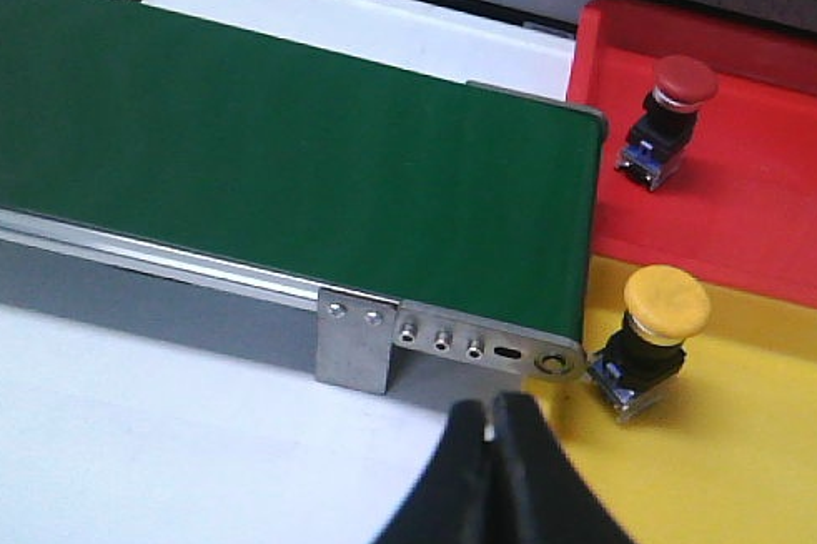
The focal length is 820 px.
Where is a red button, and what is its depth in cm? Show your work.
Position in the image: (688, 82)
Edge pixels: (653, 69), (717, 90)
Size in the image = √((717 − 653)² + (90 − 69)²) = 67 px
True size ≈ 3.7 cm
Depth = focal length × true size ÷ size in the image = 820 × 3.7 ÷ 67 = 45.3 cm
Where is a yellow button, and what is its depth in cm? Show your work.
Position in the image: (669, 306)
Edge pixels: (648, 266), (684, 338)
Size in the image = √((684 − 648)² + (338 − 266)²) = 80 px
True size ≈ 3.6 cm
Depth = focal length × true size ÷ size in the image = 820 × 3.6 ÷ 80 = 36.9 cm
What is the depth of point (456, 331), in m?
0.338
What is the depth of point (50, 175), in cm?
34.7
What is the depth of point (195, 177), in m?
0.361
